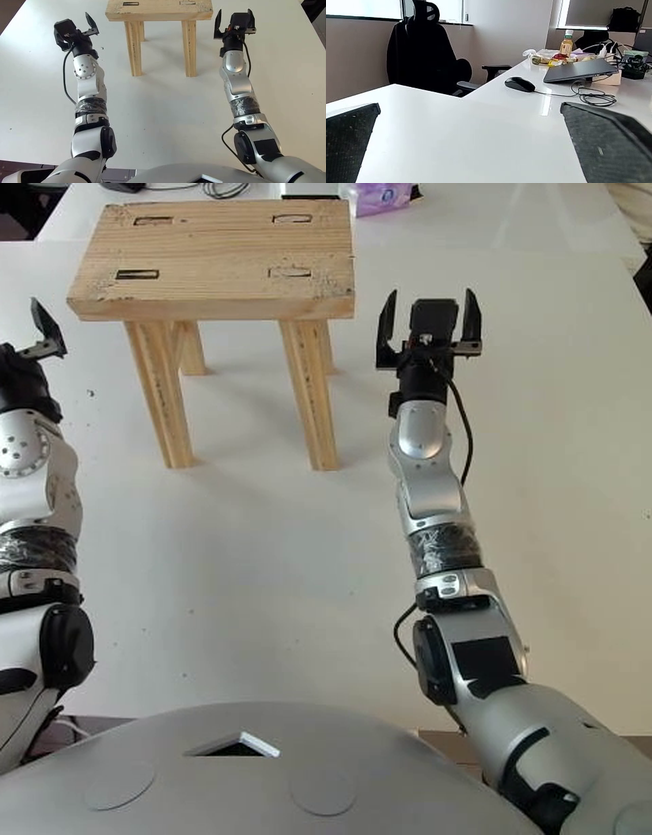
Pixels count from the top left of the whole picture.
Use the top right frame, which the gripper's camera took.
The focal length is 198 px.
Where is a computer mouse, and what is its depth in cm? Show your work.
Location: (519, 85)
Endpoints: (506, 79), (535, 88)
Apparent size = sqrt((535 - 506)^2 + (88 - 79)^2) = 30 px
Real size: about 9.8 cm
Distance from the camera = focal length * real size / apparent size = 198 * 9.8 / 30 = 64.7 cm
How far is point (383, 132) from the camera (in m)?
0.36
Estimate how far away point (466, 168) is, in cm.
28.1
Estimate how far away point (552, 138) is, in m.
0.37
